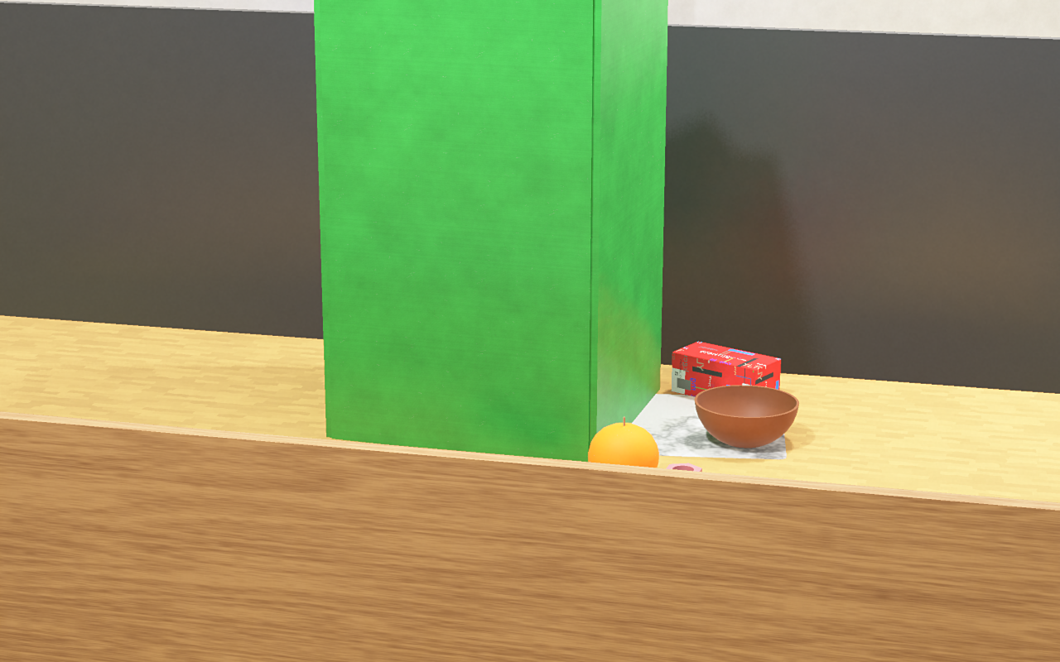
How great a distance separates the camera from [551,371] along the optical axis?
7.710 feet

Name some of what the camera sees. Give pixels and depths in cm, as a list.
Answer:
- box [720, 368]: 258.4 cm

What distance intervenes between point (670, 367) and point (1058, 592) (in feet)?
3.052

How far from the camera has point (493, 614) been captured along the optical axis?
203.4 cm

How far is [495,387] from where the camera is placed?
237.7 cm

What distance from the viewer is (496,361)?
236.8cm

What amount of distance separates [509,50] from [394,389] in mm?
439

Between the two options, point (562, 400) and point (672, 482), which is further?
point (562, 400)

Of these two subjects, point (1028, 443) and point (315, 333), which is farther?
point (315, 333)

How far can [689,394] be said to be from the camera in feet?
8.608

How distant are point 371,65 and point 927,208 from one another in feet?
3.058

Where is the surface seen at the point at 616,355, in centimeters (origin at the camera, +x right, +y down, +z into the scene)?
(10.4, 2.9, 241.6)

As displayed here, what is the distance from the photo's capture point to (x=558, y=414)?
236.2 cm

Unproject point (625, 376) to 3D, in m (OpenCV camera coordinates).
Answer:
(0.117, 0.055, 2.468)

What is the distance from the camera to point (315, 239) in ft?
10.176

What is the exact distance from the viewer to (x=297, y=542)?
2066 mm

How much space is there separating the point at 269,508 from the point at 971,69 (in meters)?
1.264

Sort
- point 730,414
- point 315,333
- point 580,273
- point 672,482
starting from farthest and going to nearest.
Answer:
point 315,333
point 730,414
point 580,273
point 672,482
